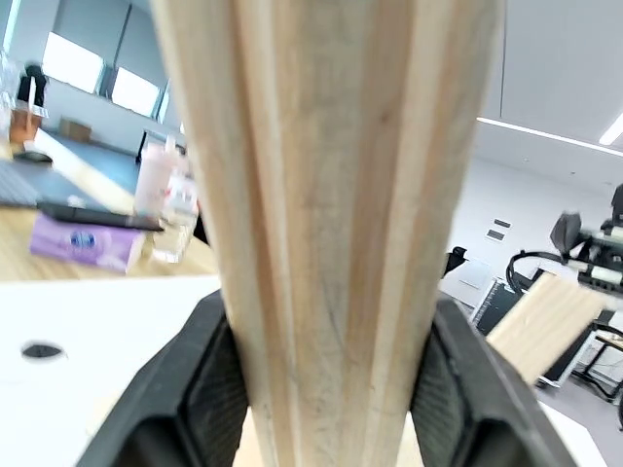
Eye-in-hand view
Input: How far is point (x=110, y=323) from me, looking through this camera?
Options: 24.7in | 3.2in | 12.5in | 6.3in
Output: 12.5in
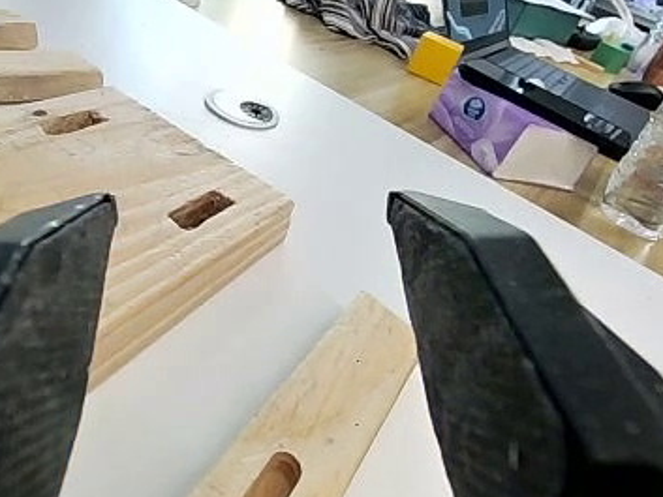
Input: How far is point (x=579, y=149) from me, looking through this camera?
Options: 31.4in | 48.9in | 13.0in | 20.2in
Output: 20.2in
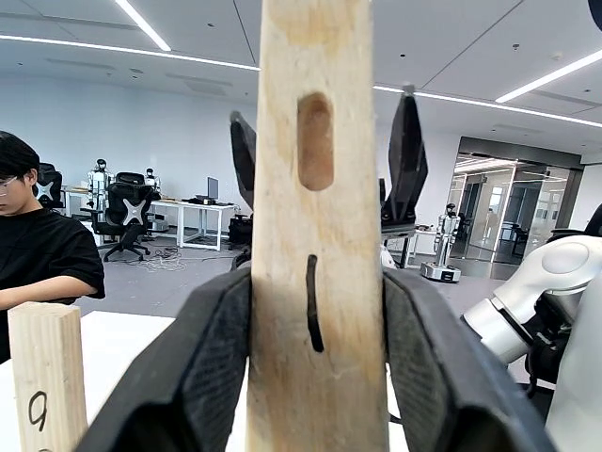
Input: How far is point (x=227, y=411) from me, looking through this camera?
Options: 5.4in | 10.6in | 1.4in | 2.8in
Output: 2.8in
